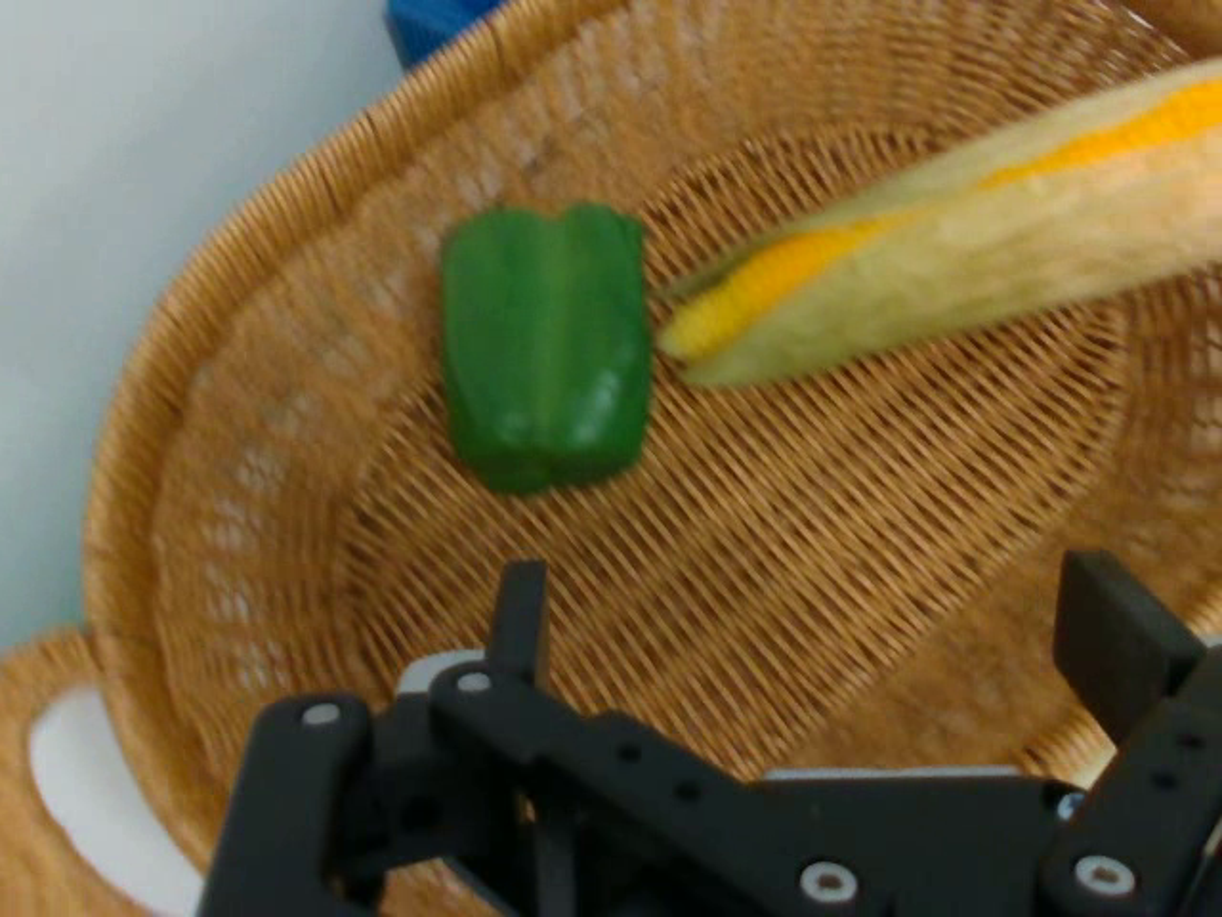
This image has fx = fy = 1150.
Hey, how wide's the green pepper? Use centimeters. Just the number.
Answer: 5.8
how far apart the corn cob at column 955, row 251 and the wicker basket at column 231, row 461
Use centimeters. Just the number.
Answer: 21.6
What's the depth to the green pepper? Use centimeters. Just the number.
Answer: 31.4
